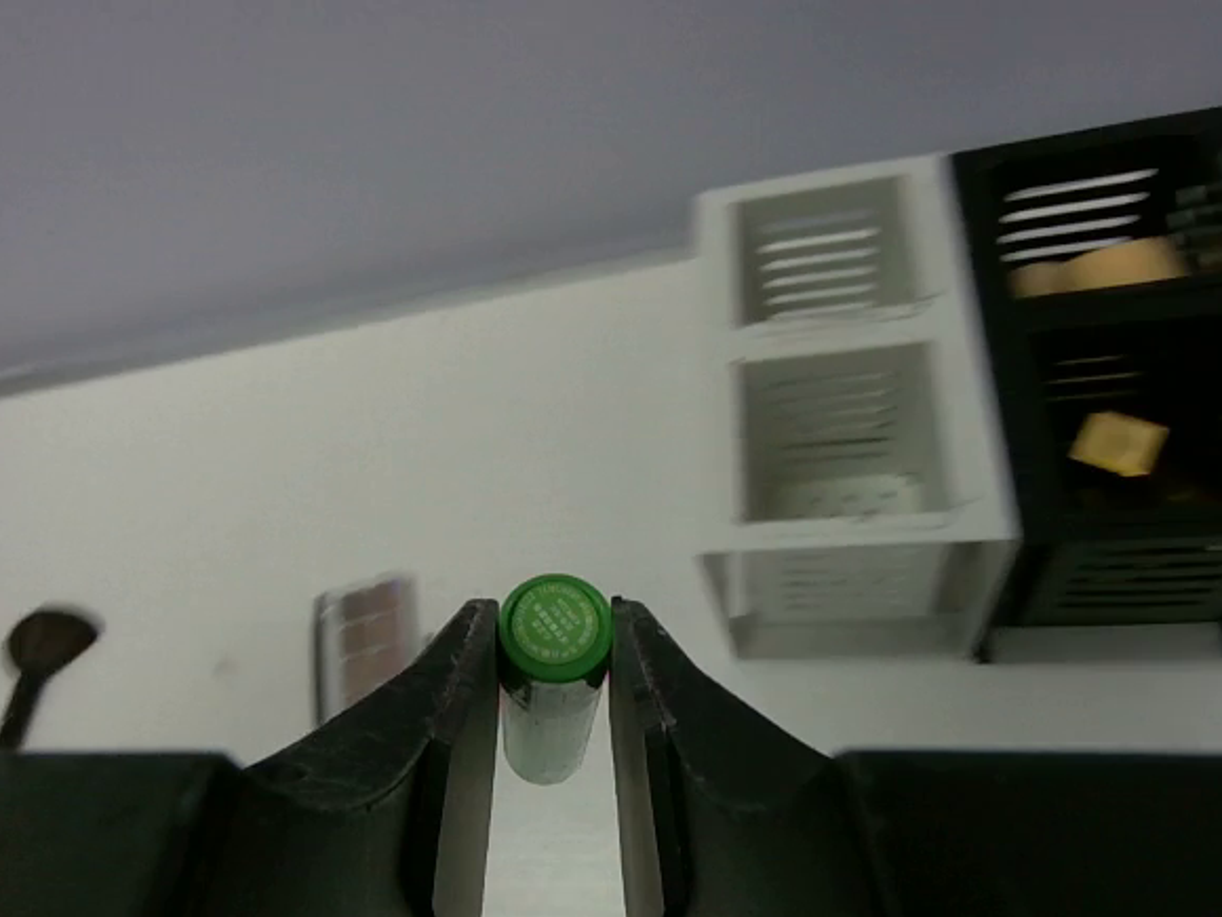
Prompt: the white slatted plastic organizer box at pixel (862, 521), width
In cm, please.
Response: About 9.9 cm

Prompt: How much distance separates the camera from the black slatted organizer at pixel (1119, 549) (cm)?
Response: About 28.3 cm

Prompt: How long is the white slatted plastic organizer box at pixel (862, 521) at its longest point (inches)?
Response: About 8.7 in

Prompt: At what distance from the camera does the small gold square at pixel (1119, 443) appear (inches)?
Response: About 12.0 in

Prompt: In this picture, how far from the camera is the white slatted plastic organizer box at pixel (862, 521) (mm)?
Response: About 290 mm

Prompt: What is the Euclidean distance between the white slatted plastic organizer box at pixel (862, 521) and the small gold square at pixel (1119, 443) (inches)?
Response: About 4.2 in

